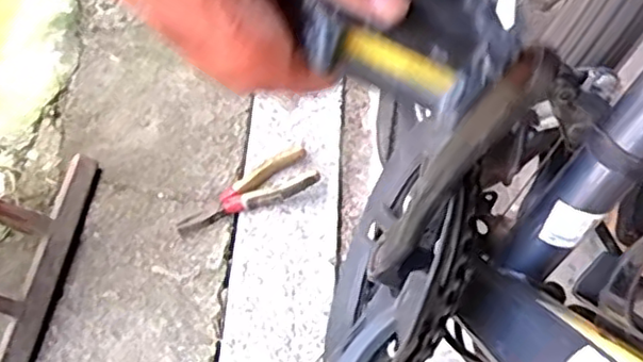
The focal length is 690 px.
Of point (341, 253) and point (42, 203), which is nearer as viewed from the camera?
point (341, 253)

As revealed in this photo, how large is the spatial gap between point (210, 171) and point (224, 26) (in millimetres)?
638

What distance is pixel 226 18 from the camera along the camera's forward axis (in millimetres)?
199

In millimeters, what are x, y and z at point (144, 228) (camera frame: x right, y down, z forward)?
(-207, 55, 802)

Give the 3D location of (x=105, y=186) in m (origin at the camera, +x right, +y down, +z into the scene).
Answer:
(-0.267, 0.007, 0.849)

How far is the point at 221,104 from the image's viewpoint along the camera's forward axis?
0.889 m

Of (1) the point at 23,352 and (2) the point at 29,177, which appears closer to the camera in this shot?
(1) the point at 23,352

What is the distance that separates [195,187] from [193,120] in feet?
0.365

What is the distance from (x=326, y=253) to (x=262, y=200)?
0.311 ft

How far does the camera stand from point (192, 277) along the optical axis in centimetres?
74.8

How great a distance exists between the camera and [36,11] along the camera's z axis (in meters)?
1.127

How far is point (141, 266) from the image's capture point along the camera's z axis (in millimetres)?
772

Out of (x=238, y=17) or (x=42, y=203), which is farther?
(x=42, y=203)

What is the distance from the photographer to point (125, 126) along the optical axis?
2.981 feet

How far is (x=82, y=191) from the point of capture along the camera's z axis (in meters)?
0.833

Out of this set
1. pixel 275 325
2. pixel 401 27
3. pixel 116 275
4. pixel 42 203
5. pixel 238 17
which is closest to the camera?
pixel 238 17

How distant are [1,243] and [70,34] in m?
0.386

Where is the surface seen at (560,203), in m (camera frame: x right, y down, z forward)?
(0.121, 0.012, 0.347)

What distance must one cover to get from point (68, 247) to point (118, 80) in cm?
27.4

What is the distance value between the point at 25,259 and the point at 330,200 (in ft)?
1.218

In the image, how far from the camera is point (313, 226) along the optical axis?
2.487 ft

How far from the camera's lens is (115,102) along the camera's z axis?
939 millimetres

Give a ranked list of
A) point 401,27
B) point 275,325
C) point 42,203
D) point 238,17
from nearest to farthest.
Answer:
1. point 238,17
2. point 401,27
3. point 275,325
4. point 42,203
